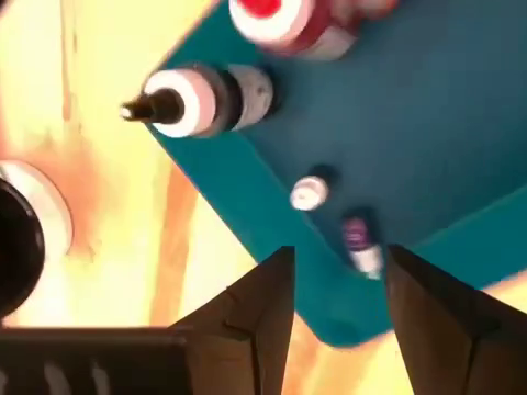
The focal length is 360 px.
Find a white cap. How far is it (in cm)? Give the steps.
Pixel: (181, 80)
Opposite edges: (173, 69), (191, 135)
Size in the image = sqrt((191 - 173)**2 + (135 - 69)**2) = 68 px
True size ~ 2.7 cm
Depth = focal length * true size / size in the image = 360 * 2.7 / 68 = 14.3 cm
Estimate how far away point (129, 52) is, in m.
0.252
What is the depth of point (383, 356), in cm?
28.1
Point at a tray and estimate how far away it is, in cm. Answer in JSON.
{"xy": [479, 121], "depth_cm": 20.4}
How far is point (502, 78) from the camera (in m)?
0.193
